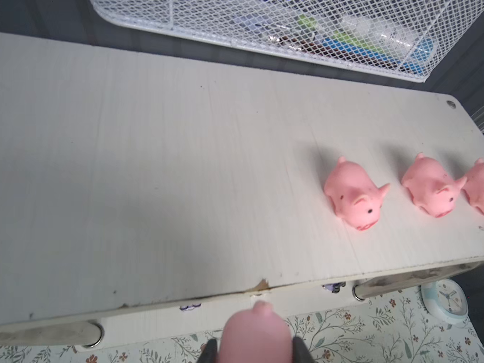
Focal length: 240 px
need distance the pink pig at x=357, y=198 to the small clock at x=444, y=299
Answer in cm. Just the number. 58.9
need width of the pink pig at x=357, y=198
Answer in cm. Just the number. 4.1
